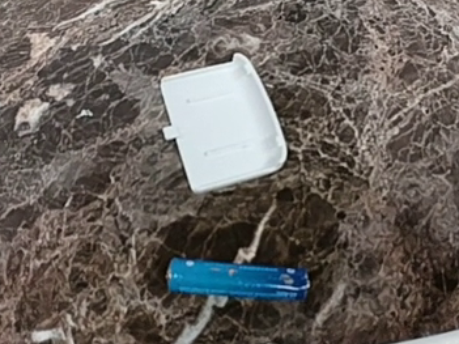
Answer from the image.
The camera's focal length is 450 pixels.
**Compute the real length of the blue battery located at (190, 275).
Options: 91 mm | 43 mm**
43 mm

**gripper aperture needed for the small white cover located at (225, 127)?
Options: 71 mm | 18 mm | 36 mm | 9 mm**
36 mm

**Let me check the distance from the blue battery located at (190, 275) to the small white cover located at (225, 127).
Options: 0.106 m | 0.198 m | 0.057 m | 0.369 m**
0.057 m

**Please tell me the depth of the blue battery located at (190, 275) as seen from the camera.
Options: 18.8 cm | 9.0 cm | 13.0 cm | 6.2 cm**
13.0 cm

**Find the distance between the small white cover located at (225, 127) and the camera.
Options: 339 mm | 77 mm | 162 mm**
162 mm

